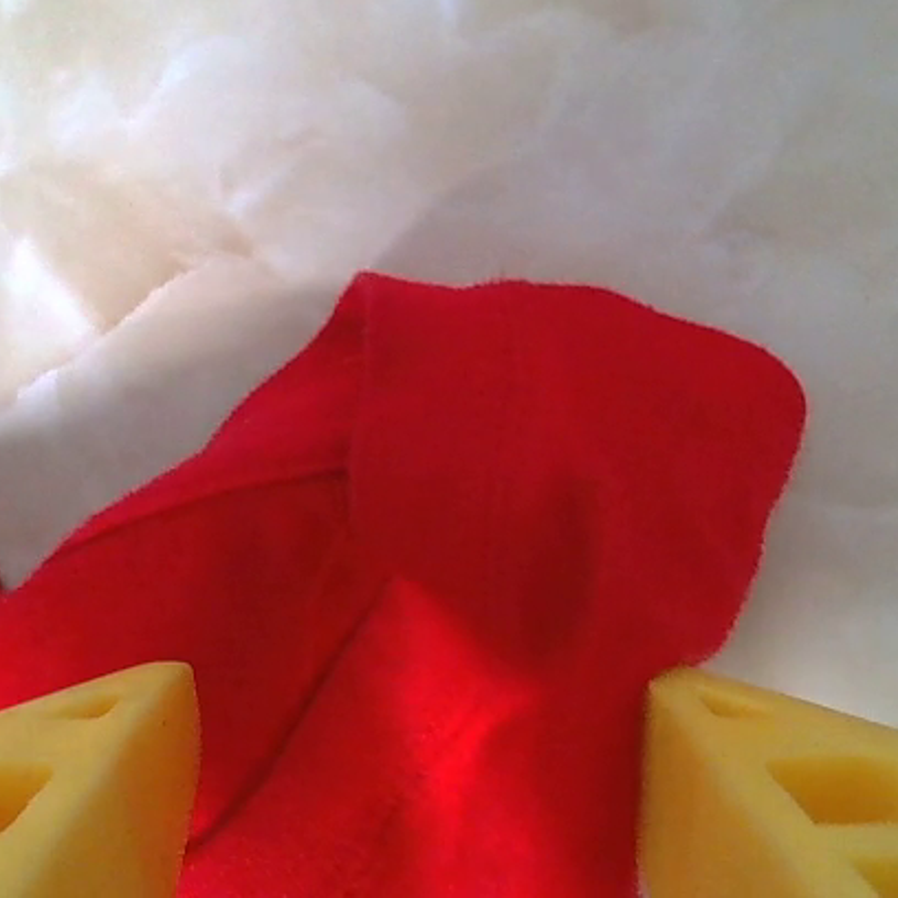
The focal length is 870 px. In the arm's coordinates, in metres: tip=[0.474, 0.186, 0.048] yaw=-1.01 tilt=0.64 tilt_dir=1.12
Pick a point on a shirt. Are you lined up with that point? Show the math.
Shirt: pixel (560, 458)
Going straight down, the gripper lands at: (416, 701)
Gap right in the image ~ 0.016 m
Gap up in the image ~ 0.027 m
Image right, in the arm's axes = (cos(yaw), sin(yaw)) = (cos(-1.01), sin(-1.01)) = (0.532, -0.847)
Image up, in the arm's axes = (-sin(yaw), cos(yaw)) = (0.847, 0.532)
Move = gap right * image right + gap up * image up = 0.016 * (0.532, -0.847) + 0.027 * (0.847, 0.532) = (0.031, 0.001) m
Goal = tip + move = (0.474, 0.186) + (0.031, 0.001) = (0.505, 0.187) m
Length of the move = sqrt(0.031**2 + 0.001**2) = 0.031 m
Lined up (within 0.02 m)? 0.031 >= 0.02, so no
